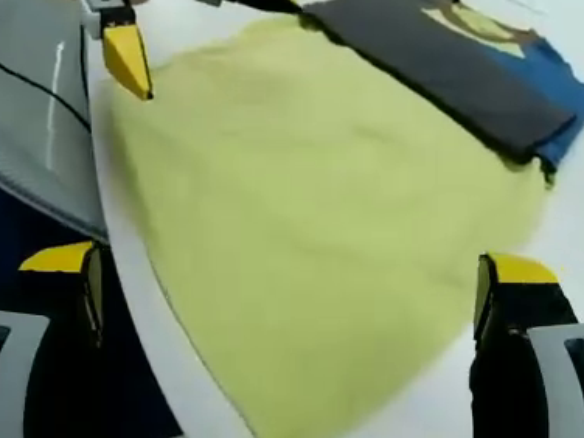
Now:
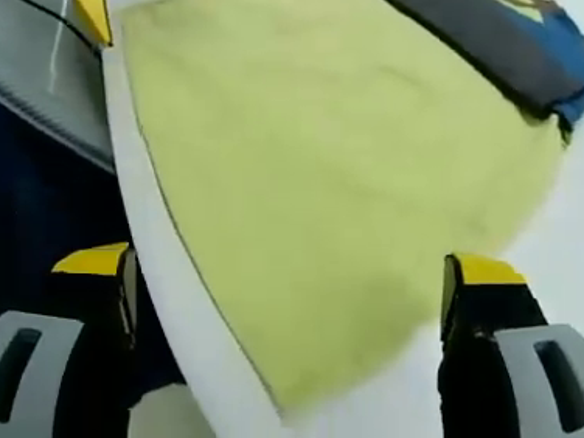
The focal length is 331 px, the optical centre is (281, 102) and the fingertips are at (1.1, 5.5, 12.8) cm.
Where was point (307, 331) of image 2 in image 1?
[297, 390]
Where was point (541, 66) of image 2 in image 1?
[521, 106]
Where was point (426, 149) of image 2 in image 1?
[404, 210]
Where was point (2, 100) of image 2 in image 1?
out of view
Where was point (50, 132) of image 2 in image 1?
[45, 212]
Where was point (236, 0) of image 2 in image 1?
[217, 71]
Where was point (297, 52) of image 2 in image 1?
[276, 122]
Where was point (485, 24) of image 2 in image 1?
[463, 69]
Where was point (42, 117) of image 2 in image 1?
[36, 197]
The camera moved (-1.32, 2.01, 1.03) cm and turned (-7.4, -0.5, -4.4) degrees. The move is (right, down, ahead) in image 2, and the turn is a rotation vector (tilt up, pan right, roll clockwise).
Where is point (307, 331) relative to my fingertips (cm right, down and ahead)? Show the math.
Match in image 1: (297, 390)
Lens distortion: too large to triangulate
Depth by eye ≈ 12.2 cm
Right of the camera ≈ 1.2 cm
Down from the camera ≈ 10.3 cm
From the fingertips = (right, down, depth) − fingertips = (1.2, 10.3, 12.2) − (1.1, 5.5, 12.8) = (0.1, 4.8, -0.6) cm
Between the fingers? no
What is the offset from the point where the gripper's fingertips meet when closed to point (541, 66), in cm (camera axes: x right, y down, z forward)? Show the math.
Match in image 1: (521, 106)
Lens distortion: too large to triangulate
Depth by eye ≈ 21.8 cm
Right of the camera ≈ 22.2 cm
Down from the camera ≈ -3.1 cm
From the fingertips = (right, down, depth) − fingertips = (22.2, -3.1, 21.8) − (1.1, 5.5, 12.8) = (21.1, -8.6, 9.0) cm
Between the fingers? no
